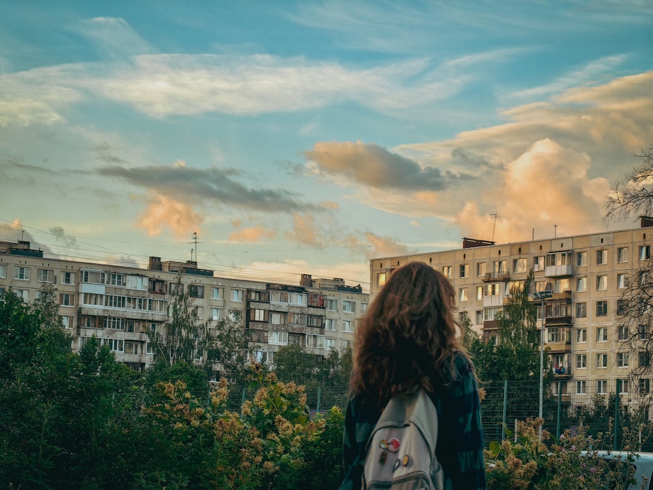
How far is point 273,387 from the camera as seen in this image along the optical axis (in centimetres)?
1057

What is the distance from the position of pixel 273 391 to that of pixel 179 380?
114 centimetres

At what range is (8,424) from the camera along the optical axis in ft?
28.4

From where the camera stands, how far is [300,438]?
893 cm

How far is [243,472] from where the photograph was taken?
827cm

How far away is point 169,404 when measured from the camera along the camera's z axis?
9250mm

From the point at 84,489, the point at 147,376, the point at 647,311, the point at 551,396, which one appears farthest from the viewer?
the point at 147,376

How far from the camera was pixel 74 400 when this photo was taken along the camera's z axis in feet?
28.2

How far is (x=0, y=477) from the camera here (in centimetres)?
796

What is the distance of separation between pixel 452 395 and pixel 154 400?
20.6ft

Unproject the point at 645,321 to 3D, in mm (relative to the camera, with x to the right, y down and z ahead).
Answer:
(9163, 2185, 27438)

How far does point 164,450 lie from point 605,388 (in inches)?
576

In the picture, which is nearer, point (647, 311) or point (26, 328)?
point (26, 328)

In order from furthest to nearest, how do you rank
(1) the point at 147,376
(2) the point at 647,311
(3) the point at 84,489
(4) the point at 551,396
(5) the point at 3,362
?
(1) the point at 147,376 → (2) the point at 647,311 → (4) the point at 551,396 → (5) the point at 3,362 → (3) the point at 84,489

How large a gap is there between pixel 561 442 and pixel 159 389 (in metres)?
3.95

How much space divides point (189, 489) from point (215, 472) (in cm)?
26

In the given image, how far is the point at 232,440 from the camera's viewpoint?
8.62 meters

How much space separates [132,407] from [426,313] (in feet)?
20.2

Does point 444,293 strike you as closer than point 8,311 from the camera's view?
Yes

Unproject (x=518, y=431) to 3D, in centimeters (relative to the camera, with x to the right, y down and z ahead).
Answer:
(176, 171, 875)

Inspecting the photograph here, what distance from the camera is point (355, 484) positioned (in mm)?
3697

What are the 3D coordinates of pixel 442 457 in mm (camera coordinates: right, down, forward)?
(439, 802, 3615)
